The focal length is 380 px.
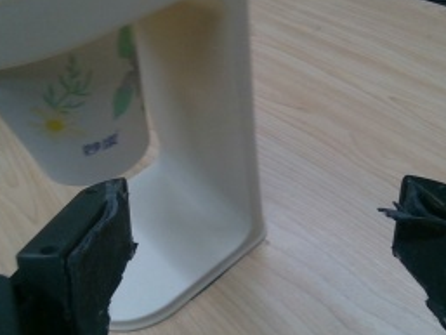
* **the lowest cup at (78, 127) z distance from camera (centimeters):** 14.4
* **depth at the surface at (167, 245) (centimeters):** 24.3
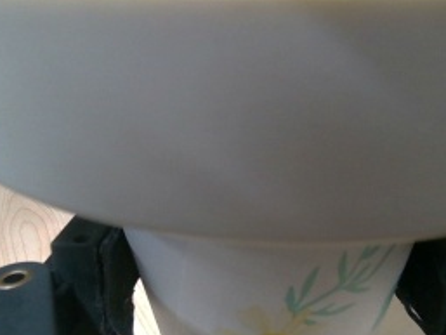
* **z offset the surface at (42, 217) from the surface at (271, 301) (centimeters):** 24.7
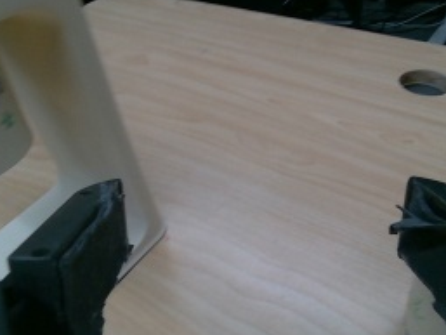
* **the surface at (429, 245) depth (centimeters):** 8.1
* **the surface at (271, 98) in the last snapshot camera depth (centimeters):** 38.5
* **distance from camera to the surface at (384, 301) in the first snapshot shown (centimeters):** 21.6
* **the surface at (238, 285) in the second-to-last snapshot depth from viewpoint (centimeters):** 6.1
